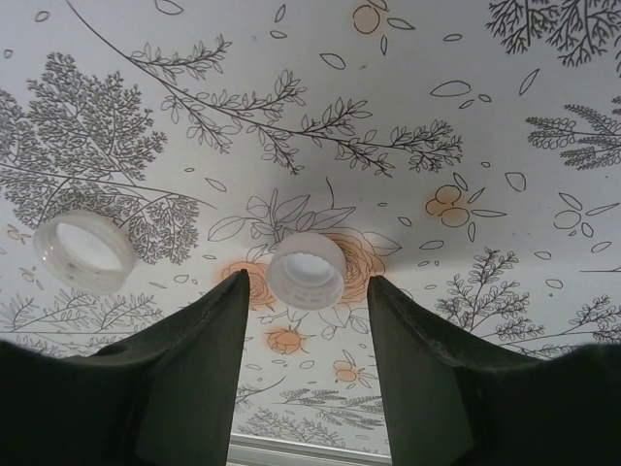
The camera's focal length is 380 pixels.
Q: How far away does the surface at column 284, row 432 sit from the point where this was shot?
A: 245 millimeters
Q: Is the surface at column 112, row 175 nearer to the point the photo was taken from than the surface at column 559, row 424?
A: no
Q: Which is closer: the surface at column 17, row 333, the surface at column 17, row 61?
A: the surface at column 17, row 61
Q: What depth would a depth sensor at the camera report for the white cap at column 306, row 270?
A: 158 millimeters
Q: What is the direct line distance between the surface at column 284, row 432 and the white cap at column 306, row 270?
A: 144 millimeters
